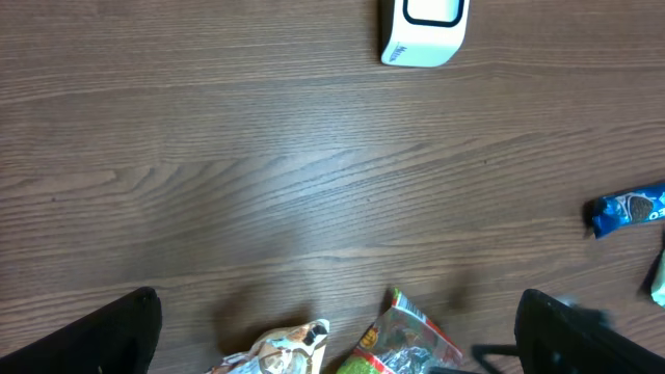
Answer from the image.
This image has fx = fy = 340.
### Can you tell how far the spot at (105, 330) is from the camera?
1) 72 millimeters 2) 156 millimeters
1

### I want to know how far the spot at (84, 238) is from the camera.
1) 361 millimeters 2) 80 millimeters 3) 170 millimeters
1

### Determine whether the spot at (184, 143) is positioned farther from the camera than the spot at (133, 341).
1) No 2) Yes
2

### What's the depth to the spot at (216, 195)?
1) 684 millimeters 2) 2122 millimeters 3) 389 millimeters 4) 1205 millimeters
3

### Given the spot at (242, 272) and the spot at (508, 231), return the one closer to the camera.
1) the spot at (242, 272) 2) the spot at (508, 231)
1

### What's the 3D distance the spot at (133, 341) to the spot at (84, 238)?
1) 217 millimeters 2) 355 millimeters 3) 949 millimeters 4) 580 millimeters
2

